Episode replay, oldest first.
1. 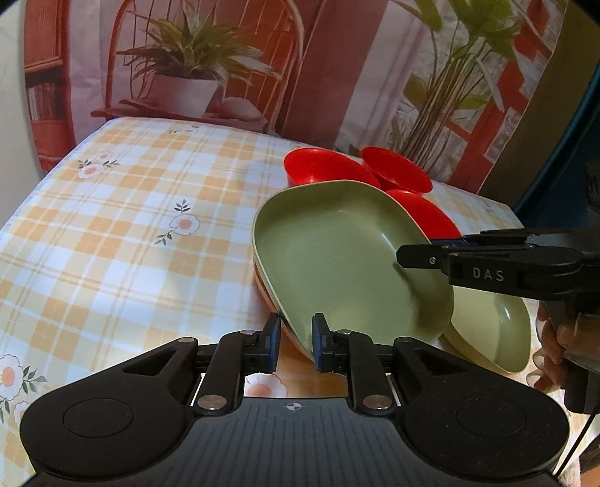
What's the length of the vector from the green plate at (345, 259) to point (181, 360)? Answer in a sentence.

From the green plate at (345, 259) to point (181, 360) it is 0.16 m.

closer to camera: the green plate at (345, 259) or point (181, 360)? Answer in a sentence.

Of the green plate at (345, 259) and point (181, 360), the shallower in depth is point (181, 360).

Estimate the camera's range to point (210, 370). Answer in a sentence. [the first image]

The z-distance from the camera to point (210, 370) is 0.07 m.

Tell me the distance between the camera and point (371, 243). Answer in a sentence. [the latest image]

As far as I can tell, point (371, 243) is 0.23 m from the camera.

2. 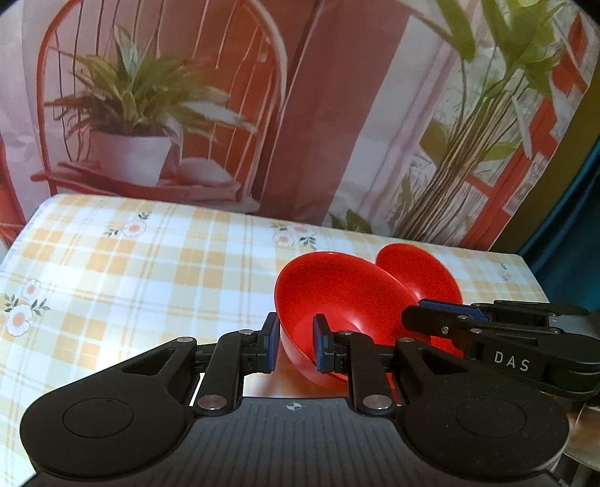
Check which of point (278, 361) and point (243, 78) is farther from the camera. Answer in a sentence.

Of point (278, 361) and point (243, 78), the one sitting further away is point (243, 78).

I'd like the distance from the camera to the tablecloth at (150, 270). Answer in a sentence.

The tablecloth at (150, 270) is at a depth of 0.27 m.

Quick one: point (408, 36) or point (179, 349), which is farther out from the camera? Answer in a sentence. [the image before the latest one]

Between point (179, 349) and point (408, 36), the more distant from the lens is point (408, 36).

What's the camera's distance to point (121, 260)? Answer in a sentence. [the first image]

Point (121, 260) has a depth from the camera of 0.23 m.

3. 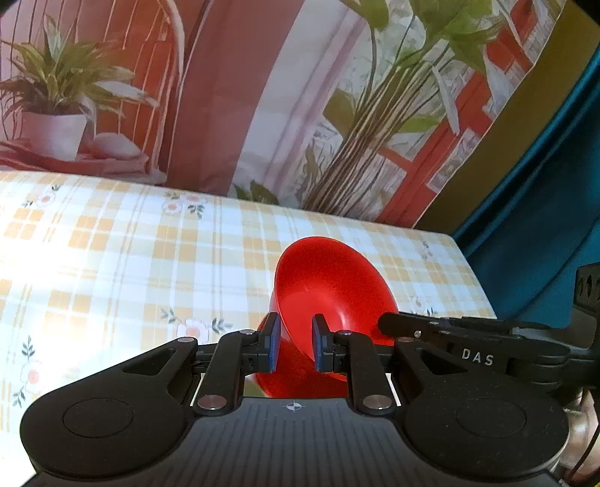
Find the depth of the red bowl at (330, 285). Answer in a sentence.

The red bowl at (330, 285) has a depth from the camera of 0.23 m.

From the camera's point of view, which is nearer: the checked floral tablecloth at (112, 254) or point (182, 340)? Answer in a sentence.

From the camera's viewpoint, the closer of the checked floral tablecloth at (112, 254) and point (182, 340) is point (182, 340).

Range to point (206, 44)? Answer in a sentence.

In this image, the depth of point (206, 44) is roughly 0.27 m.

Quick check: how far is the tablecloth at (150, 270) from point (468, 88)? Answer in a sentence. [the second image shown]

The estimated distance from point (468, 88) to the tablecloth at (150, 270) is 0.48 m.

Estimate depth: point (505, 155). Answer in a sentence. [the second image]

Along the camera's viewing axis, point (505, 155) is 0.37 m out.

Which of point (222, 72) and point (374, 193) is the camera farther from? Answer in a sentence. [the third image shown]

Between point (222, 72) and point (374, 193), the one lying at greater depth is point (374, 193).

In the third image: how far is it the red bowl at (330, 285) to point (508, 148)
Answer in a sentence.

In the real scene, the red bowl at (330, 285) and point (508, 148) are separated by 0.61 m, point to point.

